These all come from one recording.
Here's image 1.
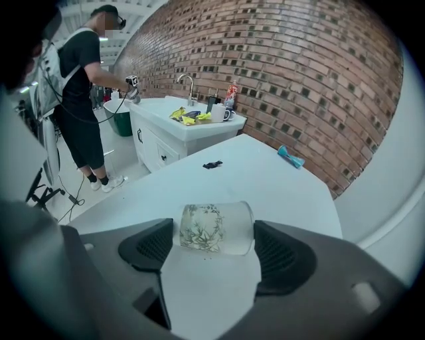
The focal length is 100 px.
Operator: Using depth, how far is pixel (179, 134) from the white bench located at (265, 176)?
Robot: ~0.319 m
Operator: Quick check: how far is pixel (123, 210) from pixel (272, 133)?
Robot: ~0.747 m
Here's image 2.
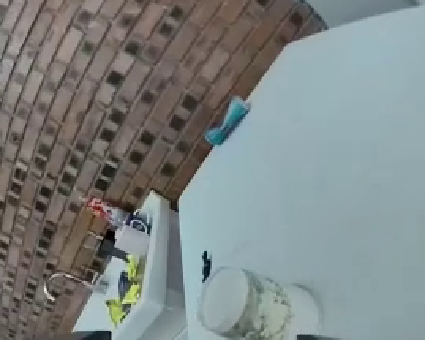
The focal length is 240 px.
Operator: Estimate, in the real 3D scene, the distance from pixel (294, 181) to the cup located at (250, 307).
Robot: ~0.205 m
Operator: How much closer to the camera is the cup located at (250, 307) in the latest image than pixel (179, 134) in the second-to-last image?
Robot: 0.183 m
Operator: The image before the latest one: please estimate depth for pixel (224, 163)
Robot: ~0.298 m
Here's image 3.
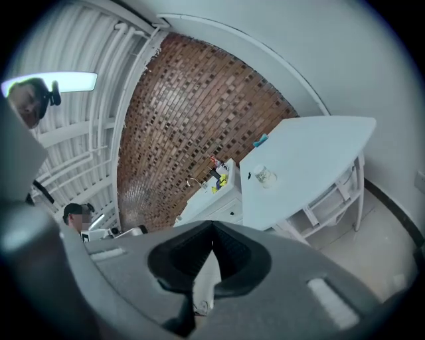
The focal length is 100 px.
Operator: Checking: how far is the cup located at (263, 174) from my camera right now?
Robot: ~0.393 m
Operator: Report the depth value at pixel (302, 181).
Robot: ~0.269 m
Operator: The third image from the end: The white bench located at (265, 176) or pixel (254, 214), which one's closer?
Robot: Pixel (254, 214)
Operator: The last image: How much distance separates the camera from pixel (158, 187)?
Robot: ~1.606 m
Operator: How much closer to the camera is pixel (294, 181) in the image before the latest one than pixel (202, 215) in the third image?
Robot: 0.608 m
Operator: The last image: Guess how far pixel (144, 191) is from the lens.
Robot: ~1.766 m
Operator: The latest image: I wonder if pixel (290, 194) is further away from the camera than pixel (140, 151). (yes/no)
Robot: No
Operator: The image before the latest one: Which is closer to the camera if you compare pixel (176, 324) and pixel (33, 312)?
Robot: Pixel (176, 324)
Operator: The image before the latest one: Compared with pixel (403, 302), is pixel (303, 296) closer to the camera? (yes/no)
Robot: No
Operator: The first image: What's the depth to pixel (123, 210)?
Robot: ~0.134 m
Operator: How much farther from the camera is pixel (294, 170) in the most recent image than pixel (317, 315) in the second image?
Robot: 0.151 m
